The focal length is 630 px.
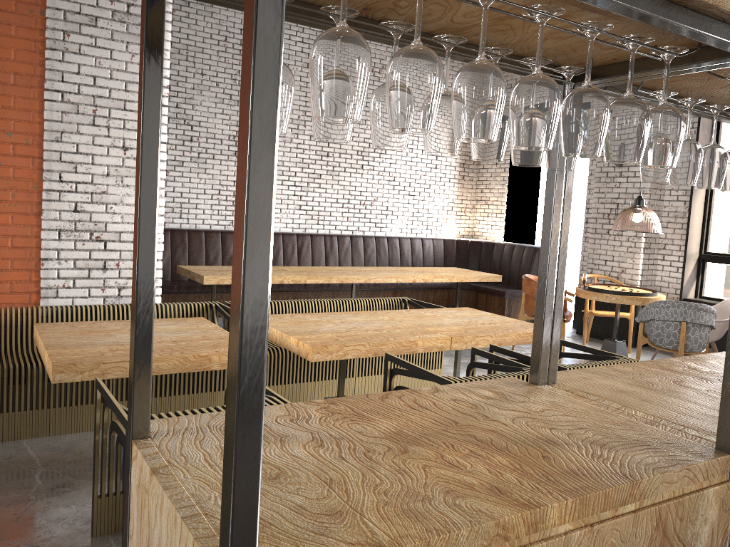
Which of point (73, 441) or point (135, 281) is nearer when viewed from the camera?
point (135, 281)

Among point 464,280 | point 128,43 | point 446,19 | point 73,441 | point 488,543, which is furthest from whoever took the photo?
point 464,280

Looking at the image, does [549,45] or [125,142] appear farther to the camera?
[125,142]

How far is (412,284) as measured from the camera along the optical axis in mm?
9326

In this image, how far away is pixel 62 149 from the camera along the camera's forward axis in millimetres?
4416

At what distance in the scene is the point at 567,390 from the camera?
188 centimetres

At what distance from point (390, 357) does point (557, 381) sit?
5.54 ft

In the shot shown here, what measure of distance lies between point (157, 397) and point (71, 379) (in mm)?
1459

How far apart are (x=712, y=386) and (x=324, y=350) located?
204cm

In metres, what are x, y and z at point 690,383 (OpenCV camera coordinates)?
(1.06, 0.40, 2.06)

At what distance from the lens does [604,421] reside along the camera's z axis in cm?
161

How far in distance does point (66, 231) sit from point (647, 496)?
425 centimetres

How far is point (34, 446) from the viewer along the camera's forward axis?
3.79 metres

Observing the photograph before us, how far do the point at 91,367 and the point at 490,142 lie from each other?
239cm

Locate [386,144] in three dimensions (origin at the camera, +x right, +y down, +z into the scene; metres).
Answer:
(0.05, -0.25, 1.38)

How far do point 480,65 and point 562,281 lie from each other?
975 mm

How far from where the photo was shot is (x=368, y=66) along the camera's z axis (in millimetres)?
992

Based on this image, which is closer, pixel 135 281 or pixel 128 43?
pixel 135 281

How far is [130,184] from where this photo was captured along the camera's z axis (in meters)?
4.68

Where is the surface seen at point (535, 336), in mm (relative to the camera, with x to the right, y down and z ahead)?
(519, 231, 1920)

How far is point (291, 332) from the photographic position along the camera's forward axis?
3865 mm

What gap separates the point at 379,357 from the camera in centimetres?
522

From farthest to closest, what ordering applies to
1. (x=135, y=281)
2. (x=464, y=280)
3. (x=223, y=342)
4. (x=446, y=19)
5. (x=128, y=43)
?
(x=464, y=280) → (x=128, y=43) → (x=223, y=342) → (x=446, y=19) → (x=135, y=281)
